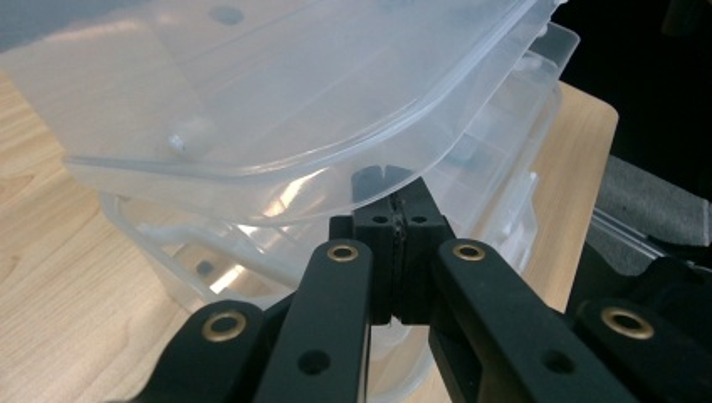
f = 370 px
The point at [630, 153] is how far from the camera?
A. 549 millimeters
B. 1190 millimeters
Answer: B. 1190 millimeters
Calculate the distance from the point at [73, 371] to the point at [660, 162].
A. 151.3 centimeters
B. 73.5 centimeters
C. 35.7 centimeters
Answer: A. 151.3 centimeters
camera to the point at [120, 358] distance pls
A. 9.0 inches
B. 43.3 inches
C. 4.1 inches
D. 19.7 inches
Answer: A. 9.0 inches
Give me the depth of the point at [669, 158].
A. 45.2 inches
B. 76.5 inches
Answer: A. 45.2 inches
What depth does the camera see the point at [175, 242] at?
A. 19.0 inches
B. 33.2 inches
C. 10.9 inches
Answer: C. 10.9 inches
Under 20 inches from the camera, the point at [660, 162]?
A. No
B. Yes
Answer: A. No
